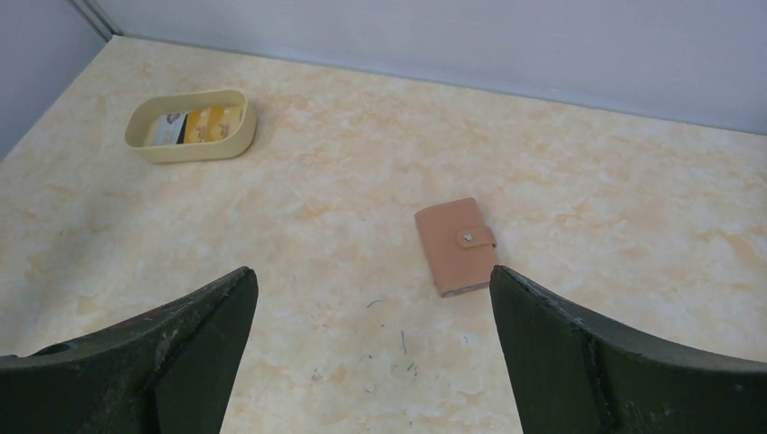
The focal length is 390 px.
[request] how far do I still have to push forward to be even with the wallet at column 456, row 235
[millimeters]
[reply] 193
